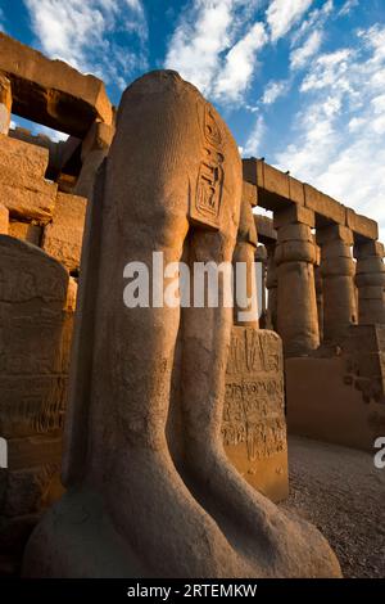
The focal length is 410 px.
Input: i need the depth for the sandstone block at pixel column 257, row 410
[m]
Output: Roughly 3.71 meters.
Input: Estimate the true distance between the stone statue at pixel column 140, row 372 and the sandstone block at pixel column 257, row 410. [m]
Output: I'd say 1.72 meters.
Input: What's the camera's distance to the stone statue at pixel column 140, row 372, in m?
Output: 2.34 meters, roughly.
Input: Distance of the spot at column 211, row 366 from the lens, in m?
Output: Looks like 2.66 meters.
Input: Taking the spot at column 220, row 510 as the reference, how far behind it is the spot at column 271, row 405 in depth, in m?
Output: 1.49 meters behind.
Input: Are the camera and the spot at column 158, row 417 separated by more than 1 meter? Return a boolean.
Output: True
